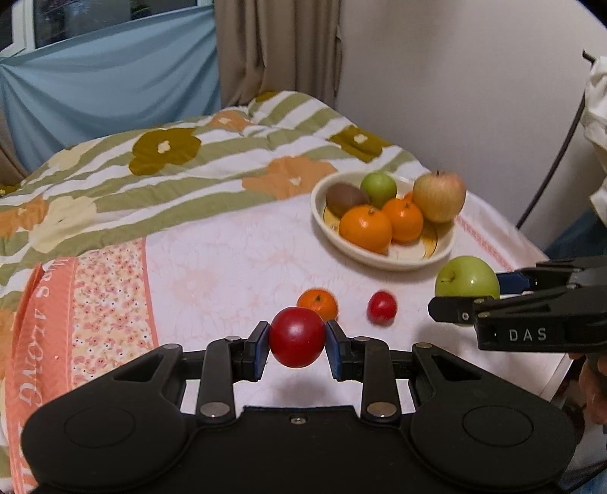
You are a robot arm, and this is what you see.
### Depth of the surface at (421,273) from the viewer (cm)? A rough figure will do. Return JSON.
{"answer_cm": 32}

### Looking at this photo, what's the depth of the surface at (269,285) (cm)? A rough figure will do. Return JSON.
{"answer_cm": 30}

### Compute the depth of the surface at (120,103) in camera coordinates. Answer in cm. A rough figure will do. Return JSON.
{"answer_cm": 101}

